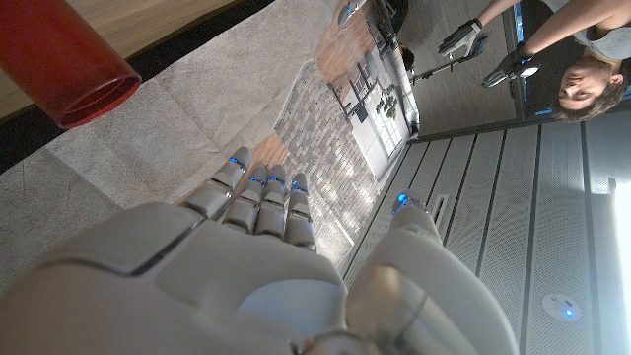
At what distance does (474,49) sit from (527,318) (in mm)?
1577

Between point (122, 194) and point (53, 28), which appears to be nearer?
point (53, 28)

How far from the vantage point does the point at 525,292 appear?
1.075 metres

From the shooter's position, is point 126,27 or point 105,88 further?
point 126,27

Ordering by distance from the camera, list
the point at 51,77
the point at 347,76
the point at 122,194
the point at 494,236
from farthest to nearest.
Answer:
1. the point at 494,236
2. the point at 347,76
3. the point at 122,194
4. the point at 51,77

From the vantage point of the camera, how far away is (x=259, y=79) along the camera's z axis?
0.641 m

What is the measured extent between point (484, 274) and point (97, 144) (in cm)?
169.7

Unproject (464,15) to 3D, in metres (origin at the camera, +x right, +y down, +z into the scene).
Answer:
(1.094, -1.103, 1.556)

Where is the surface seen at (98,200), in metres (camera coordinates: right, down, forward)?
(-0.417, 0.032, 0.427)

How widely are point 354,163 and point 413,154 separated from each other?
5.768ft

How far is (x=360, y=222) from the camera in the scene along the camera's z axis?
93.0 centimetres

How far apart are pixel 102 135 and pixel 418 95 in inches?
92.41

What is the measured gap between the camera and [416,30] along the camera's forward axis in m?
1.747

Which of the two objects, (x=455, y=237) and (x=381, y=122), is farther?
(x=455, y=237)

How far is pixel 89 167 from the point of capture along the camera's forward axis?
420mm

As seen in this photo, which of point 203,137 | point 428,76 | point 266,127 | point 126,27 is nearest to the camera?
point 126,27

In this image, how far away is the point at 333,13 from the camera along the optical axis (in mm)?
828

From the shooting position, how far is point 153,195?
0.483 m

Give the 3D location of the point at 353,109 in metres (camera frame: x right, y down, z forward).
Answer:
(0.174, -0.278, 0.900)

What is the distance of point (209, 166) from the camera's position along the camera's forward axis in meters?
0.555

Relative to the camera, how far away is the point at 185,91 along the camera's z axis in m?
0.523

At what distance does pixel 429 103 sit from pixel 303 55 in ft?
6.047

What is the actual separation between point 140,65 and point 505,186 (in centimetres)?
204.1
